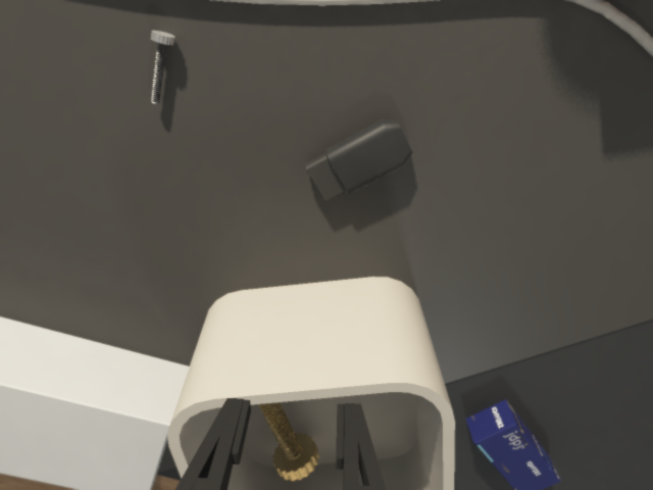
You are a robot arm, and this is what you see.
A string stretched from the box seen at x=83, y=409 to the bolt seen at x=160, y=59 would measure 17.9 cm.
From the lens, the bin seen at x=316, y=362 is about 21.5 cm away.
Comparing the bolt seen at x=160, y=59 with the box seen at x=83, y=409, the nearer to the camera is the bolt.
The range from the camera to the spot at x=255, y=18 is 20.9 cm.
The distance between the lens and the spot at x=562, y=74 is 22.1 cm.
